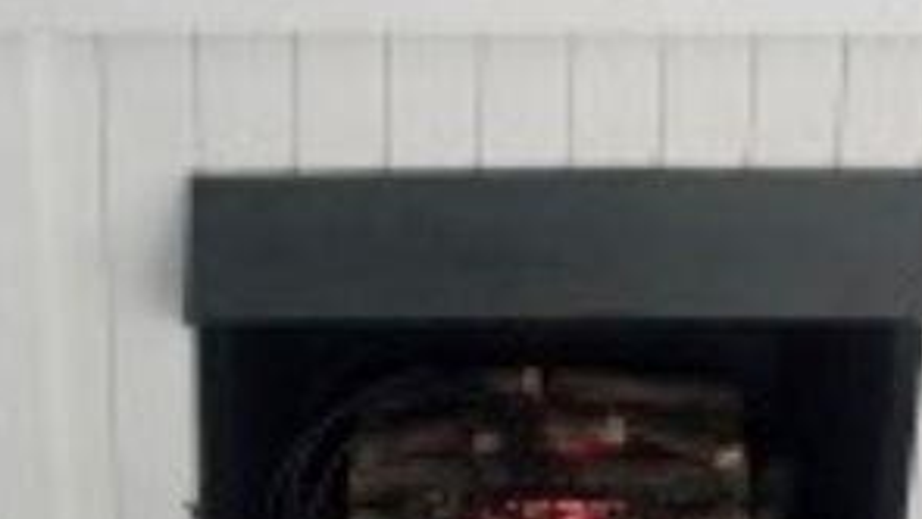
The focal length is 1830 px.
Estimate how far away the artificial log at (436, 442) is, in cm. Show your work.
Edge pixels: (352, 443), (504, 436)
Real span ≈ 18.9 cm
Apparent span = √((504 − 352)² + (443 − 436)²) = 152 px
Distance from the camera = focal length × real span / apparent span = 1830 × 18.9 / 152 = 227.5 cm
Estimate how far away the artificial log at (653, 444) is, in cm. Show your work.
Edge pixels: (532, 438), (747, 448)
Real span ≈ 26.9 cm
Apparent span = √((747 − 532)² + (448 − 438)²) = 215 px
Distance from the camera = focal length × real span / apparent span = 1830 × 26.9 / 215 = 229.0 cm
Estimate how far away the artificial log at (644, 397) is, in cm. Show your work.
Edge pixels: (545, 387), (743, 404)
Real span ≈ 24.9 cm
Apparent span = √((743 − 545)² + (404 − 387)²) = 199 px
Distance from the camera = focal length × real span / apparent span = 1830 × 24.9 / 199 = 229.0 cm
